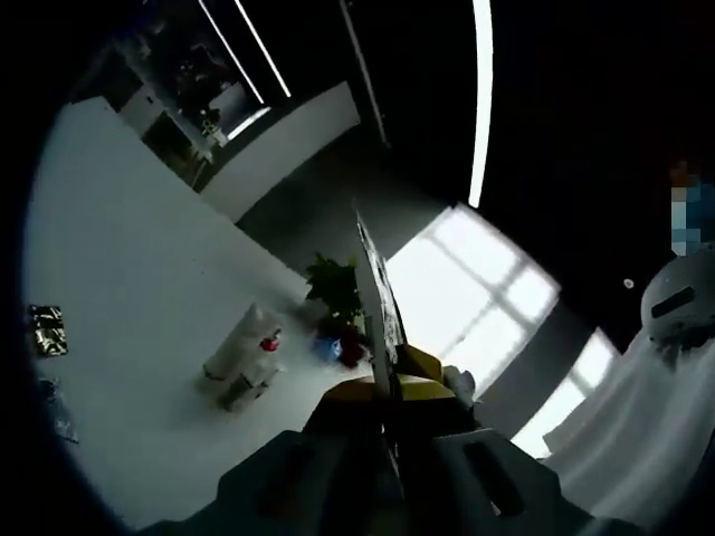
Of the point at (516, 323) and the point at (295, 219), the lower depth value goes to the point at (516, 323).
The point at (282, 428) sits 0.3 m from the camera.
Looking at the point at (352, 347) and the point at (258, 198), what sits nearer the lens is the point at (352, 347).
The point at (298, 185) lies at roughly 3.2 m from the camera.
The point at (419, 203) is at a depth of 2.8 m.
